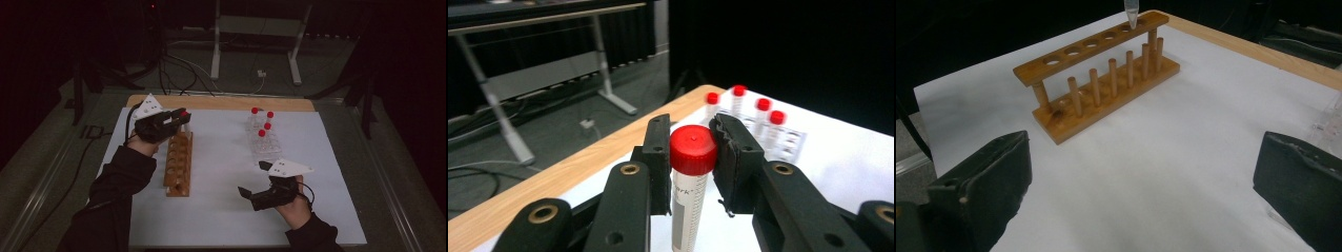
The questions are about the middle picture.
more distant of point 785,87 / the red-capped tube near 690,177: point 785,87
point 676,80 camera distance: 163 centimetres
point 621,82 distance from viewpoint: 219 centimetres
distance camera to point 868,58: 79 centimetres
